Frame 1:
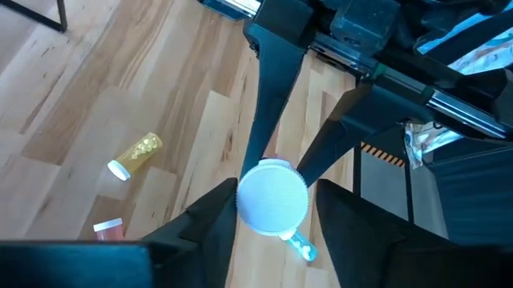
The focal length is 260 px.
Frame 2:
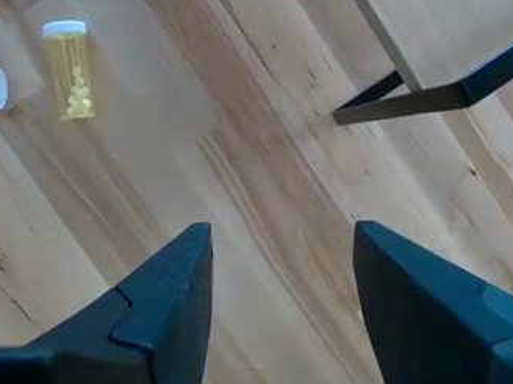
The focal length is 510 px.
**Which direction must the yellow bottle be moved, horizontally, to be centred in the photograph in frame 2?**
Right

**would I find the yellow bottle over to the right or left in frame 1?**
Left

